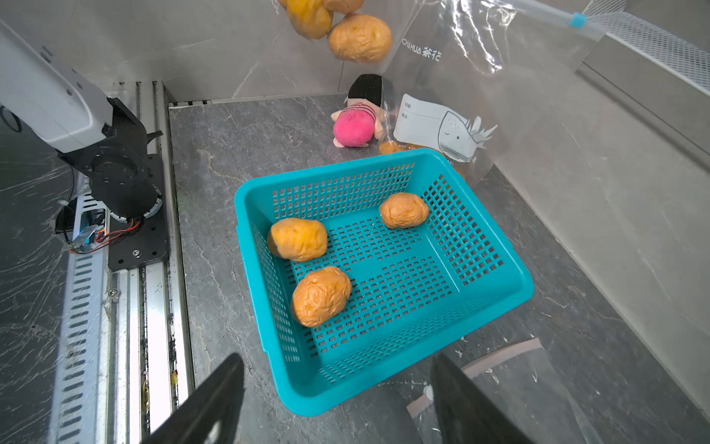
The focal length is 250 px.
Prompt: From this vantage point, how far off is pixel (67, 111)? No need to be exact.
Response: 24 centimetres

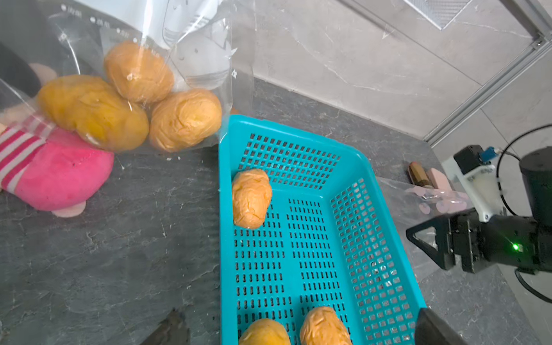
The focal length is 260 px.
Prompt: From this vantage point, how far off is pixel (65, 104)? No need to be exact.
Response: 24 centimetres

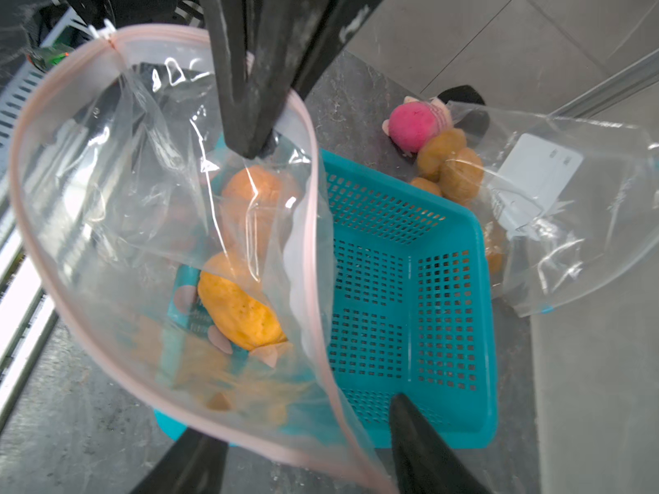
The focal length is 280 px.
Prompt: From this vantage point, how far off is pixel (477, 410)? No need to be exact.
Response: 32 centimetres

